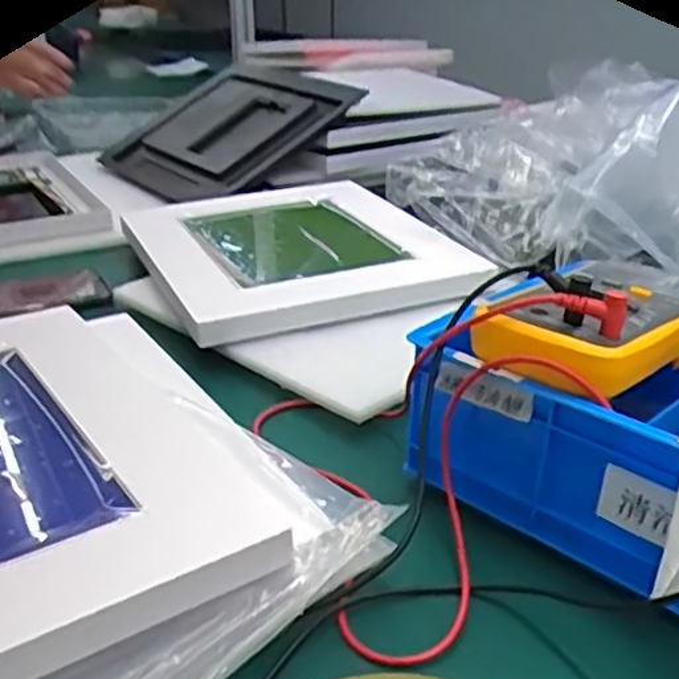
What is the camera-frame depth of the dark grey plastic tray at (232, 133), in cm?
99.0
